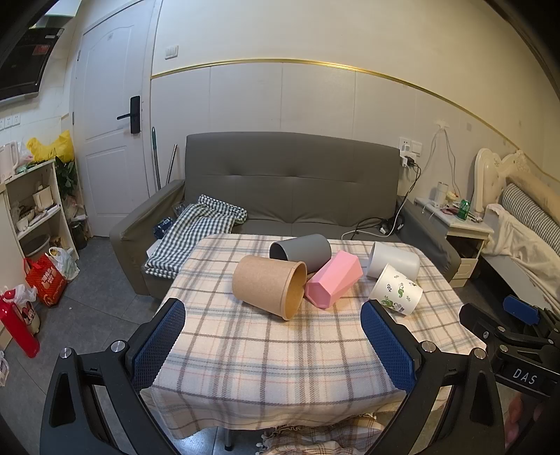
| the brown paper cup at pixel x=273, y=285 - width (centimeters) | 7.1 |
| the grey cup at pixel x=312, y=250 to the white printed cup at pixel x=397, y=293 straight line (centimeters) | 16.7 |
